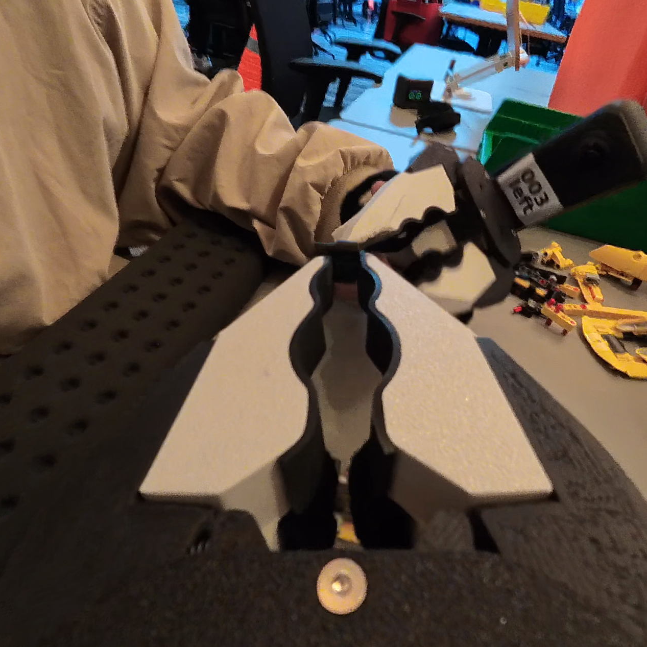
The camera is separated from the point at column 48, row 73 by 0.278 meters.
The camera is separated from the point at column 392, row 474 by 0.071 meters.
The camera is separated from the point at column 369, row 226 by 0.164 meters.
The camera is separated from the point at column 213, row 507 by 0.065 meters.
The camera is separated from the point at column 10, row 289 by 0.278 meters.
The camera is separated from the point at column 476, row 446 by 0.070 meters.
